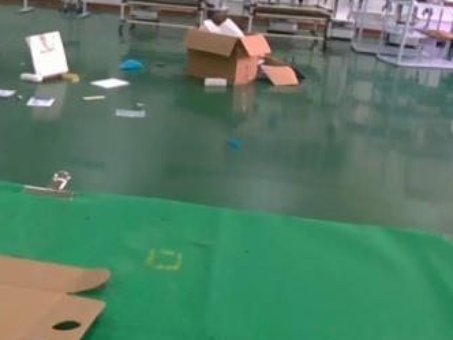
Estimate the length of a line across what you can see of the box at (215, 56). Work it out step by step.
True size ~ 52.7 cm
Opposite edges: (187, 54), (258, 60)
Size in pixels = sqrt((258 - 187)**2 + (60 - 54)**2) = 71 px
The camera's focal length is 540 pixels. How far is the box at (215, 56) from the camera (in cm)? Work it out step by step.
Distance = focal length * true size / size in pixels = 540 * 52.7 / 71 = 400.8 cm
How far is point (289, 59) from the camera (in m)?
4.41
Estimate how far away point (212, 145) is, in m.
2.77
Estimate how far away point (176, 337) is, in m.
0.50
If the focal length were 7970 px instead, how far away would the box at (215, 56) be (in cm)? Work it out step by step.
Distance = focal length * true size / size in pixels = 7970 * 52.7 / 71 = 5915.8 cm
